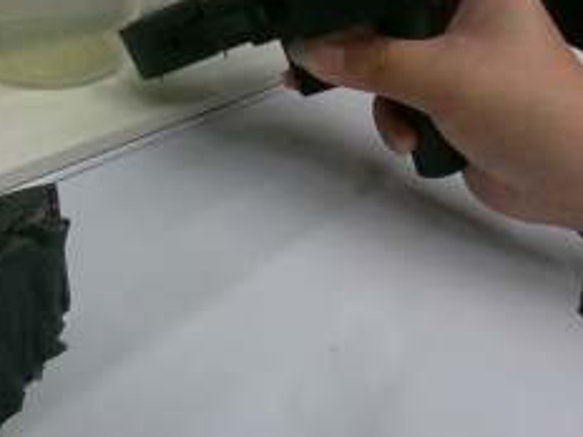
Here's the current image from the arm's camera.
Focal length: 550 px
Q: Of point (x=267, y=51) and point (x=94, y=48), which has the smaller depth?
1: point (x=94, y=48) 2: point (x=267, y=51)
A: 1
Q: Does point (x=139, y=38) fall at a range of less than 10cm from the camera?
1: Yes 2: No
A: 2
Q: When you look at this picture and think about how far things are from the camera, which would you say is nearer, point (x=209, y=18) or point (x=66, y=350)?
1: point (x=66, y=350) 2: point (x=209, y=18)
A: 1
